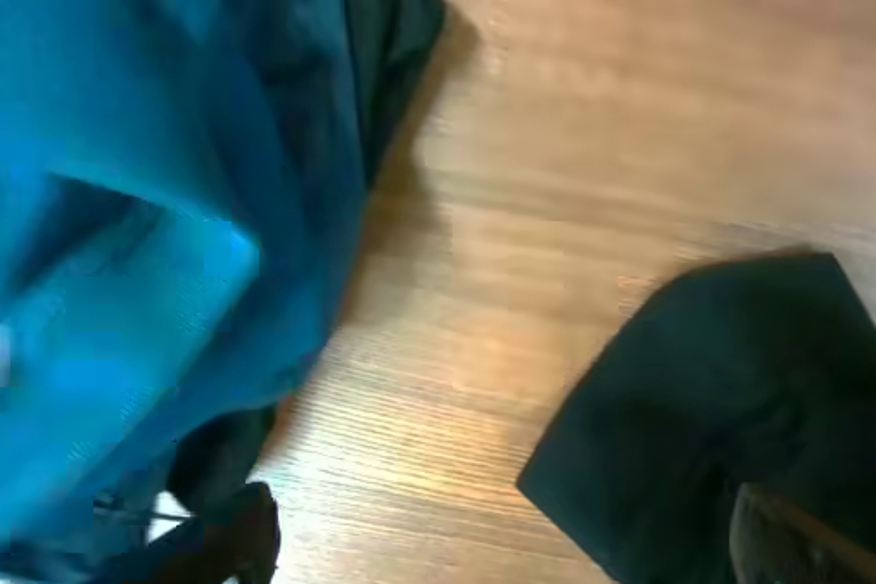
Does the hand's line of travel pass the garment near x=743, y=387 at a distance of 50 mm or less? no
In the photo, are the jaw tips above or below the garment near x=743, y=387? below
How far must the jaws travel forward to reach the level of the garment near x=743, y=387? around 145 mm
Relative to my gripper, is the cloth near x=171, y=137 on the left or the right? left
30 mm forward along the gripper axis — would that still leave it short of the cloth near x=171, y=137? yes
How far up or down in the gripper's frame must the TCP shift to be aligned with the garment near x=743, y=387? down 72 mm
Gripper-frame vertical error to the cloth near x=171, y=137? up 51 mm
